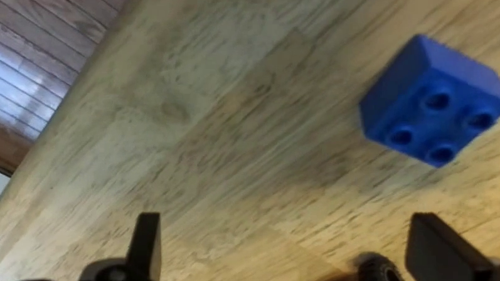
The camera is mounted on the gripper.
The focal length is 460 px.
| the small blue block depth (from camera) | 143 mm |
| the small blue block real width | 36 mm |
